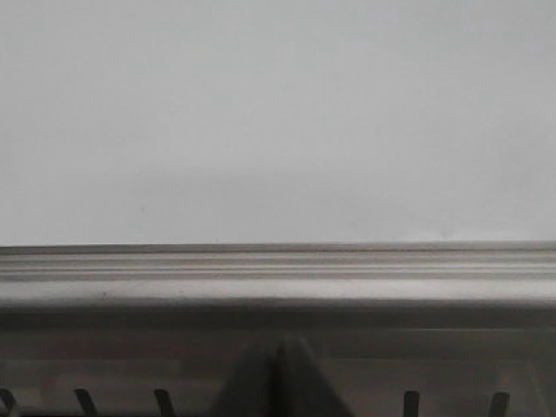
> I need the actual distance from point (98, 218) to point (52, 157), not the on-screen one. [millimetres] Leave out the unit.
25
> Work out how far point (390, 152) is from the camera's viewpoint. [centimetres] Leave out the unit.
19
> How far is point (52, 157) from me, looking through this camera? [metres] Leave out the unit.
0.20
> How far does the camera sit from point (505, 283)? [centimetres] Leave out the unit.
19
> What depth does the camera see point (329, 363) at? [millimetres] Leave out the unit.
268
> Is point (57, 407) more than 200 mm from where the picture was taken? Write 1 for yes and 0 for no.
1
